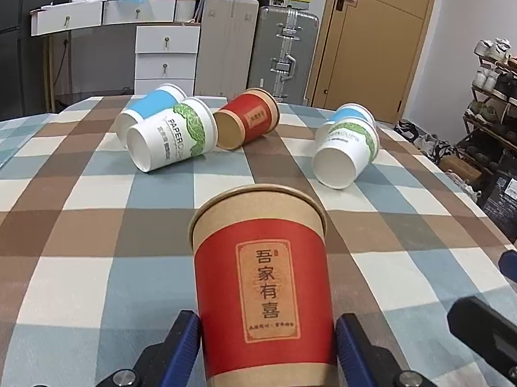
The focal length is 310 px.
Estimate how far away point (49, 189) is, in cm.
26.5
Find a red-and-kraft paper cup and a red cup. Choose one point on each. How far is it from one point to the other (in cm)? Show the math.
Red-and-kraft paper cup: pixel (259, 237), depth ≈ 12.2 cm
Red cup: pixel (251, 115), depth ≈ 37.0 cm
Difference across the image ≈ 15.8 cm
Depth difference = 37.0 - 12.2 = 24.8 cm
Total distance = sqrt(difference across the image^2 + depth difference^2) = sqrt(15.8^2 + 24.8^2) = 29.4 cm
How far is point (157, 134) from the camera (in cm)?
28.8
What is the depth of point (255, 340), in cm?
10.1
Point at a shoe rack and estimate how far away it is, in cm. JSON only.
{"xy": [474, 124], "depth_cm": 152.6}
